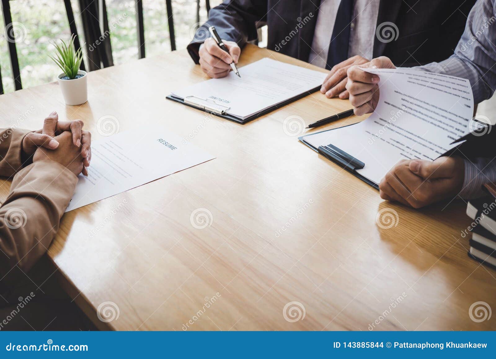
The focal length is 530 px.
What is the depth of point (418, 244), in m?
0.79
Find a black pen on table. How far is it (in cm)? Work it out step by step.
Position in the image: (331, 118)
Edges: (306, 127), (352, 111)
Size in pixels = √((352 - 306)² + (127 - 111)²) = 49 px
Physical size ≈ 9.8 cm
Distance from the camera = focal length · physical size / size in pixels = 530 · 9.8 / 49 = 106.0 cm
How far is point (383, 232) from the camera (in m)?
0.81
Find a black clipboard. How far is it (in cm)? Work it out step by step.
Position in the image: (231, 118)
Edges: (167, 98), (320, 86)
Size in pixels = √((320 - 167)² + (98 - 86)²) = 153 px
Physical size ≈ 31.7 cm
Distance from the camera = focal length · physical size / size in pixels = 530 · 31.7 / 153 = 109.8 cm
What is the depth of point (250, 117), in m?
1.07
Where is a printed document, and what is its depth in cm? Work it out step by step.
Position in the image: (405, 121)
Edges: (315, 147), (471, 90)
Size in pixels = √((471 - 315)² + (147 - 90)²) = 166 px
Physical size ≈ 28.4 cm
Distance from the camera = focal length · physical size / size in pixels = 530 · 28.4 / 166 = 90.7 cm
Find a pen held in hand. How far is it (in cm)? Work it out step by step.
Position in the image: (223, 47)
Edges: (210, 26), (240, 77)
Size in pixels = √((240 - 210)² + (77 - 26)²) = 59 px
Physical size ≈ 14.2 cm
Distance from the camera = focal length · physical size / size in pixels = 530 · 14.2 / 59 = 127.6 cm
